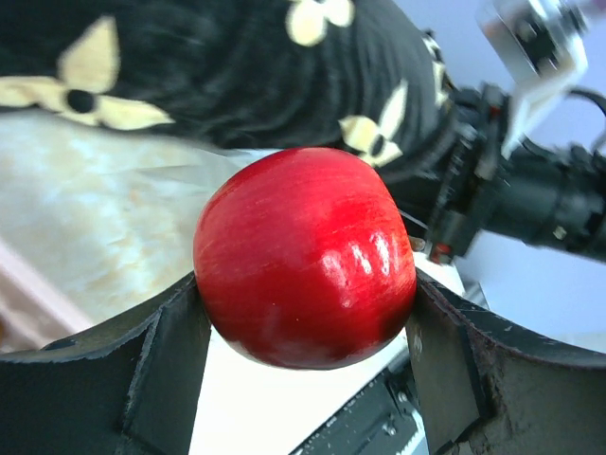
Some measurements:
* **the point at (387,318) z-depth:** 11.1 centimetres
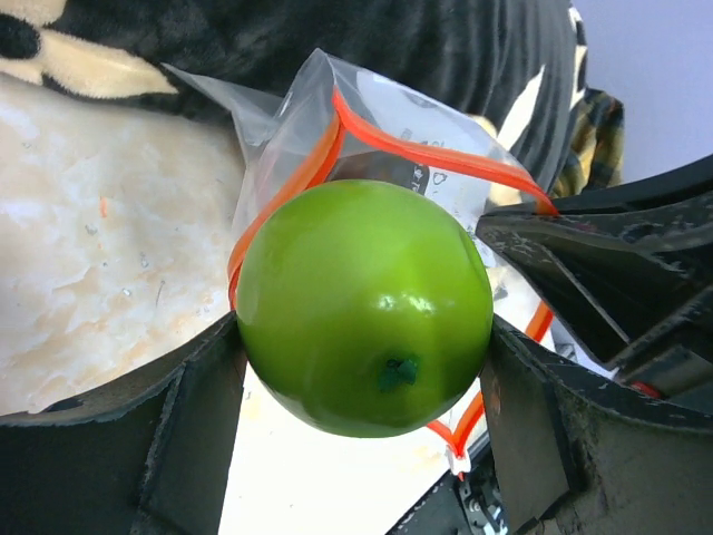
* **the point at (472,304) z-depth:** 11.2 centimetres
